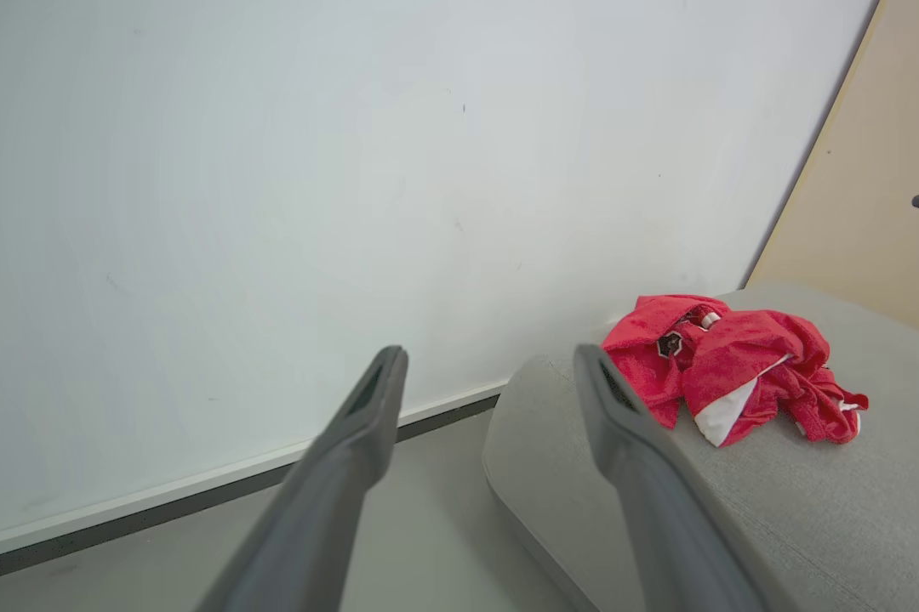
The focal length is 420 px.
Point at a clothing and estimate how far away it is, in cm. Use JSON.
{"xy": [728, 373], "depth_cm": 41.2}
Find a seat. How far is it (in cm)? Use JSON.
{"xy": [872, 501], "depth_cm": 38.3}
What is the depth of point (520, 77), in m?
0.602
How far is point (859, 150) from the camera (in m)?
1.112
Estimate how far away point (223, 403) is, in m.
0.560
